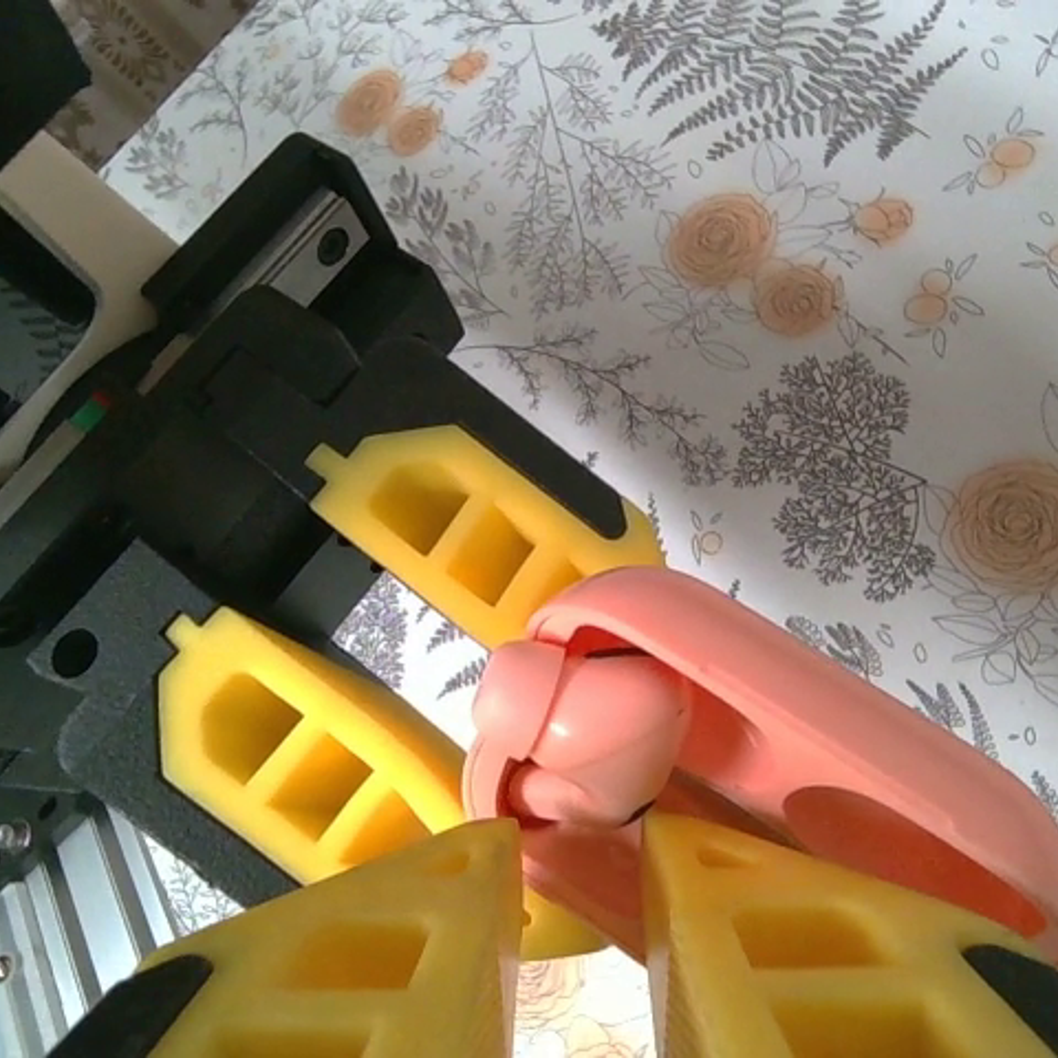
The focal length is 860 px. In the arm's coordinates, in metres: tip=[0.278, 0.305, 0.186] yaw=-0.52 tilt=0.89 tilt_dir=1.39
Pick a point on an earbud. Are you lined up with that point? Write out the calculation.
Earbud: pixel (605, 741)
Going straight down, the gripper lands at: (581, 856)
Gap right in the picture ≈ 0.007 m
Gap up in the picture ≈ 0.010 m
Picture right, in the arm's axes = (cos(yaw), sin(yaw)) = (cos(-0.52), sin(-0.52)) = (0.868, -0.497)
Picture up, in the arm's axes = (-sin(yaw), cos(yaw)) = (0.497, 0.868)
Move = gap right × picture right + gap up × picture up = 0.007 × (0.868, -0.497) + 0.010 × (0.497, 0.868) = (0.011, 0.005) m
Goal = tip + move = (0.278, 0.305) + (0.011, 0.005) = (0.289, 0.310) m
Length of the move = √(0.011² + 0.005²) = 0.012 m
Lined up (within 0.02 m)? 0.012 < 0.02, so yes
